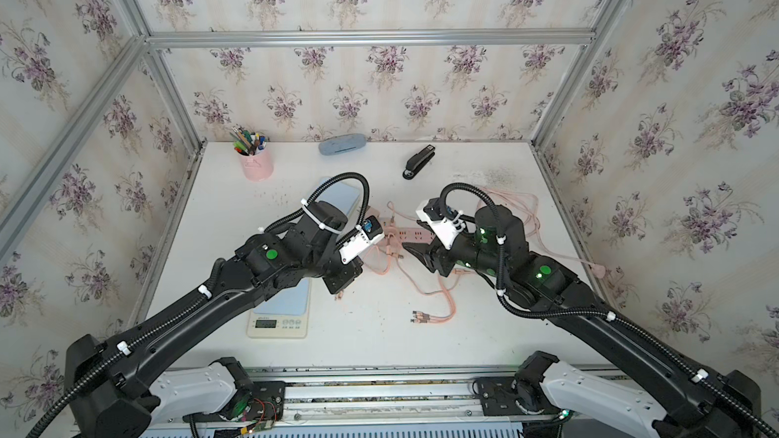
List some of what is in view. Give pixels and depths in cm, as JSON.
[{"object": "coloured pens bunch", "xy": [248, 144], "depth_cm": 107.5}, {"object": "pink pen holder cup", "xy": [259, 167], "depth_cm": 105.5}, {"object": "black stapler", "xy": [415, 163], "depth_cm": 110.4}, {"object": "blue glasses case", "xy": [342, 143], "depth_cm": 118.1}]
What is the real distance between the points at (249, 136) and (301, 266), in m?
0.649
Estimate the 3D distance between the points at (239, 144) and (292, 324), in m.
0.520
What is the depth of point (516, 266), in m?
0.564
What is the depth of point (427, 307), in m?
0.864
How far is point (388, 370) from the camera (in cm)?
80.2
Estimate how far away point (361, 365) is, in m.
0.790
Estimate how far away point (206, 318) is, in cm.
44.0
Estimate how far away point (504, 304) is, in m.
0.544
